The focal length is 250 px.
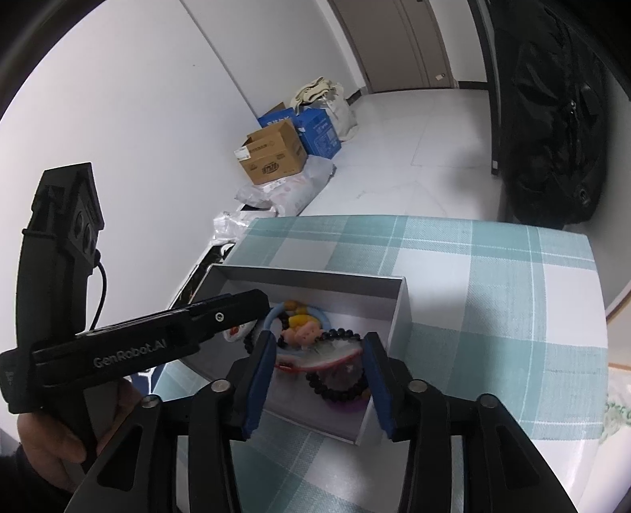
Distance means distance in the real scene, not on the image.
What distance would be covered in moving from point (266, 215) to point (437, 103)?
1.490 metres

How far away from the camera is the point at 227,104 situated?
3.309 ft

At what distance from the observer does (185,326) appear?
0.085 metres

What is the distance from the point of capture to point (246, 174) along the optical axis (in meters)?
1.190

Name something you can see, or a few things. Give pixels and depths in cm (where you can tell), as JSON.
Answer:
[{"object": "pink-yellow charm", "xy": [303, 329], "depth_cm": 18.8}, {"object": "blue ring", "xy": [273, 312]}, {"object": "black bead bracelet", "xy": [338, 386]}, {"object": "box", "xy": [398, 312], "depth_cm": 12.4}]

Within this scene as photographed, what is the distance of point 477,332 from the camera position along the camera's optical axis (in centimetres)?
14.8

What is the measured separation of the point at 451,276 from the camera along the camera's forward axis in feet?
0.616

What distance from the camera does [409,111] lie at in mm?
1437

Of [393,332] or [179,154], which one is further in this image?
[179,154]

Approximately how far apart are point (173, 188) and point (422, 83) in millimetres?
2150

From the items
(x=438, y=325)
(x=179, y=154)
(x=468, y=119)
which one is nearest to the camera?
(x=438, y=325)

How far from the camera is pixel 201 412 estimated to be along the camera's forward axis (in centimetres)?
5.8

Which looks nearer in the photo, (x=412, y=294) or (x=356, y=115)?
(x=412, y=294)

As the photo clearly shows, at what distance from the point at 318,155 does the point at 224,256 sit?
2.292 ft

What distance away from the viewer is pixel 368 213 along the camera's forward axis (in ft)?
3.025

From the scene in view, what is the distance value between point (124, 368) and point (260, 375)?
0.179 ft

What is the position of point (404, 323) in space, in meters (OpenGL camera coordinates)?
(0.055, -0.041, -0.141)

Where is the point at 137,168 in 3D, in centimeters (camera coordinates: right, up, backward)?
(-70.6, 36.4, -75.2)
